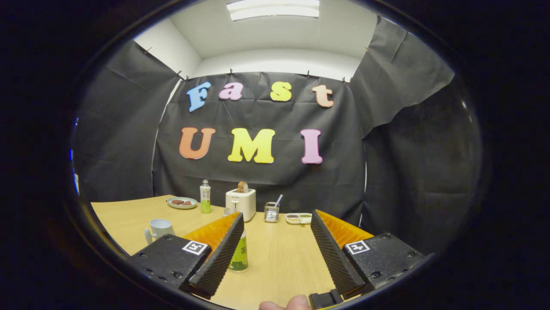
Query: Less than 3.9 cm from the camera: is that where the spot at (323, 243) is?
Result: No
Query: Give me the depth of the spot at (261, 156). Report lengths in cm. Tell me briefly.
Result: Along the camera's viewing axis, the spot at (261, 156) is 96.9 cm out.
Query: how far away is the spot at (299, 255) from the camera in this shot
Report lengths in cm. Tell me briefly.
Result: The range from the camera to the spot at (299, 255) is 31.3 cm.
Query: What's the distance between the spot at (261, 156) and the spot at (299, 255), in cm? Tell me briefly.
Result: From the spot at (261, 156) to the spot at (299, 255) it is 76.5 cm.
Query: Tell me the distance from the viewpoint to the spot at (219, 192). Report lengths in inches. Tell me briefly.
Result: The camera is separated from the spot at (219, 192) by 35.1 in.
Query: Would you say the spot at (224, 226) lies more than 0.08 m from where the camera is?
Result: Yes
